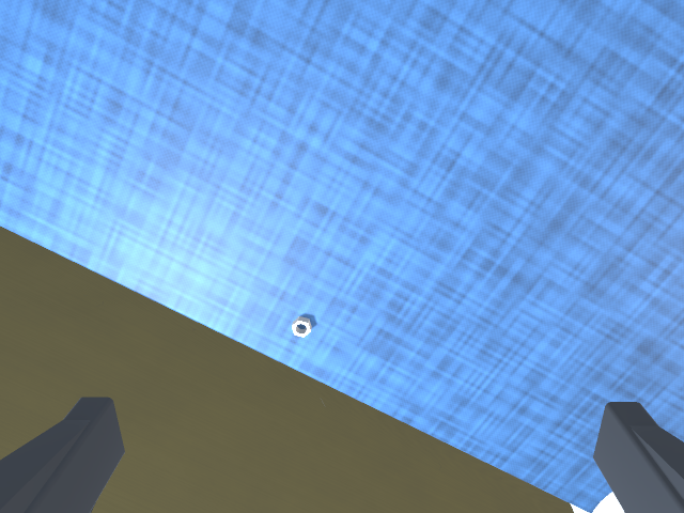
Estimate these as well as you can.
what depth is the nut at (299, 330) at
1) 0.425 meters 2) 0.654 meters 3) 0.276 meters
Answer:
3) 0.276 meters
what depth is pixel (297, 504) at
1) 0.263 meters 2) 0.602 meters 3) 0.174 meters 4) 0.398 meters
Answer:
4) 0.398 meters
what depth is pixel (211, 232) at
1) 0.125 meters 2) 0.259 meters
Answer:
2) 0.259 meters
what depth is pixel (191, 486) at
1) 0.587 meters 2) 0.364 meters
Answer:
2) 0.364 meters
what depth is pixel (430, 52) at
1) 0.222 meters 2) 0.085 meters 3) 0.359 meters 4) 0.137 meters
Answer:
1) 0.222 meters
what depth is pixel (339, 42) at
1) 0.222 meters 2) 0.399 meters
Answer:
1) 0.222 meters
